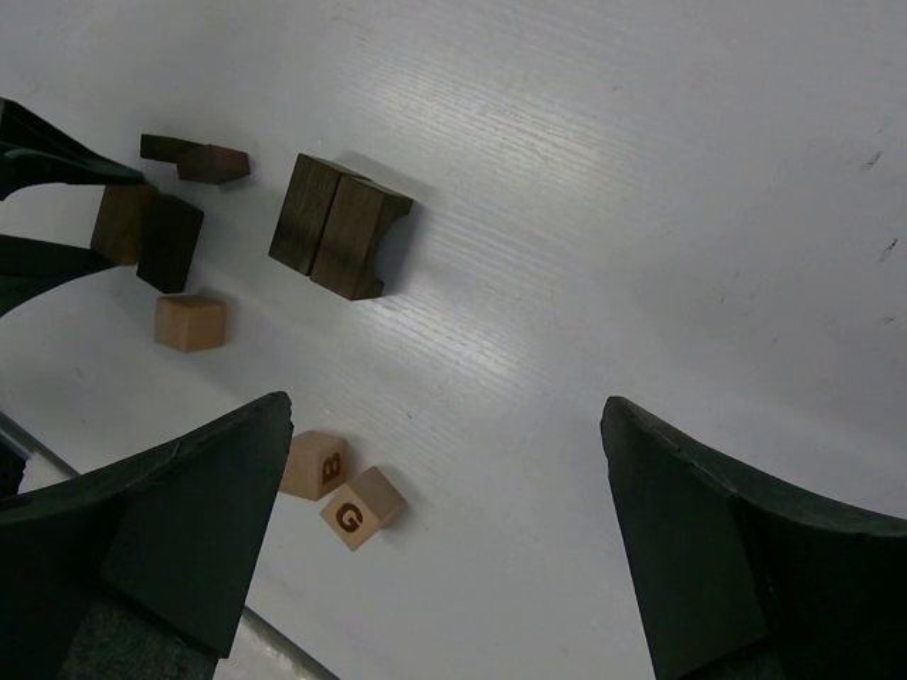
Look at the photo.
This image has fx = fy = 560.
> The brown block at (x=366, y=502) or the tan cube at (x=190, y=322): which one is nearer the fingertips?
the brown block
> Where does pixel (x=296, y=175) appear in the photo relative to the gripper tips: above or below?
above
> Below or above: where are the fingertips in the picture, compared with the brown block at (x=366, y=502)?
above
